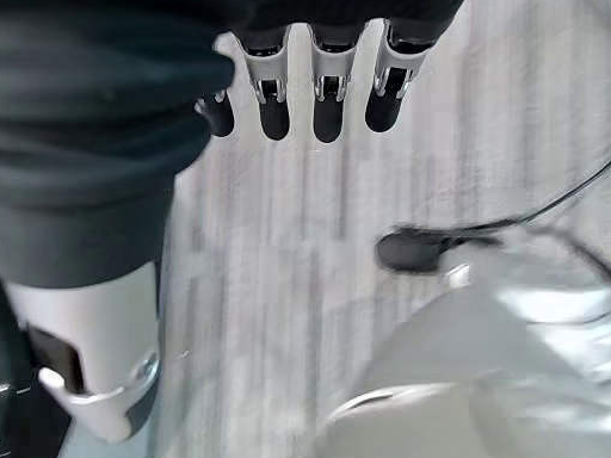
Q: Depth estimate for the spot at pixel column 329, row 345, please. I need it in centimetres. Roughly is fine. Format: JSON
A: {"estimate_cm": 64}
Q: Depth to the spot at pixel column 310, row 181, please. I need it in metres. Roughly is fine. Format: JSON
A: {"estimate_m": 0.65}
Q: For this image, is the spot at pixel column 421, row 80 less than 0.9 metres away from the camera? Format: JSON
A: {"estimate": true}
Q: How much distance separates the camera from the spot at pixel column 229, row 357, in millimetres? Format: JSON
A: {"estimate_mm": 705}
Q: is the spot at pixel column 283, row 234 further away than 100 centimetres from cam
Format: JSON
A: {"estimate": false}
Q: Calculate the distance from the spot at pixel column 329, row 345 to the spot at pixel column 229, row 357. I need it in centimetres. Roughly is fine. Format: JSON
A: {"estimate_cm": 20}
